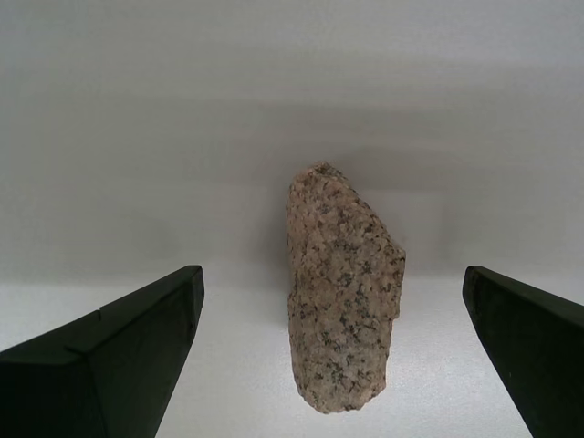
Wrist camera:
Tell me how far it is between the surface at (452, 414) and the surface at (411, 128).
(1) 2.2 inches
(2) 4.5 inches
(2) 4.5 inches
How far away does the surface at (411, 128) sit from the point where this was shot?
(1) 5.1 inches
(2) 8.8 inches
(1) 5.1 inches
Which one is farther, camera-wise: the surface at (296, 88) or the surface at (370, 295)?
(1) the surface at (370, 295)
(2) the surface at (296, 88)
(2) the surface at (296, 88)
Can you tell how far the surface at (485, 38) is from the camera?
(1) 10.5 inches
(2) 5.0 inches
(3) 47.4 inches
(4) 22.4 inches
(2) 5.0 inches
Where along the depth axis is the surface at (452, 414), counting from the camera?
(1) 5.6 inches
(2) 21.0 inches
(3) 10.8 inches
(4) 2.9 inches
(1) 5.6 inches
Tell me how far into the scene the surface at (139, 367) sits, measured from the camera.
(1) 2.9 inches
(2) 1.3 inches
(1) 2.9 inches
